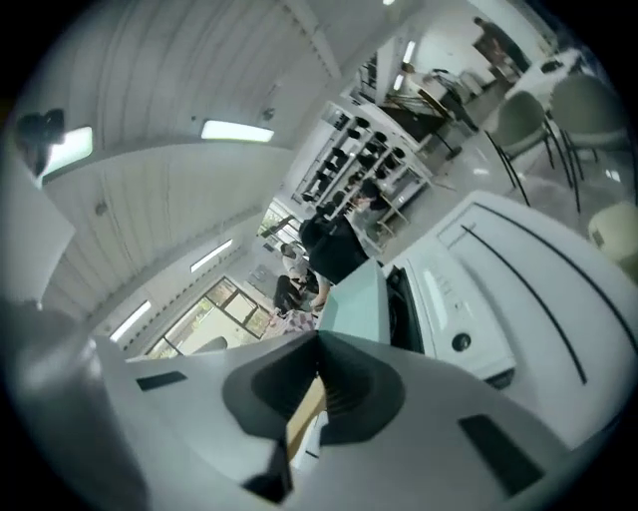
Question: How far away does the surface at (185, 222) sit from the point where this was shot? Measure in m. Use a full sentence.
Answer: Seen from the camera, the surface at (185, 222) lies at a depth of 1.91 m.

Question: Estimate the camera's range to the surface at (386, 174). Measure in m. Use a full sentence.
Answer: The distance from the camera to the surface at (386, 174) is 2.47 m.

Question: Measure the surface at (368, 228) to the surface at (240, 189), straight line. Measure in m. Use a full sentence.
Answer: The direct distance between the surface at (368, 228) and the surface at (240, 189) works out to 2.63 m.

Question: which of the surface at (221, 260) and the surface at (390, 257) does the camera see from farther away
Use a full sentence.
Answer: Of the surface at (221, 260) and the surface at (390, 257), the more remote from the camera is the surface at (221, 260).

Question: Can you tell how far the surface at (368, 228) is from the camera? Measure in m. Use a full sentence.
Answer: The z-distance from the camera to the surface at (368, 228) is 2.63 m.

Question: What's the length of the vector from the surface at (185, 222) to the surface at (221, 260)? Measure in m. Use a full sentence.
Answer: The surface at (185, 222) and the surface at (221, 260) are 2.39 m apart.

Question: Give me the depth of the surface at (410, 194). Measure in m. Use a full sentence.
Answer: The distance from the camera to the surface at (410, 194) comes out to 2.61 m.

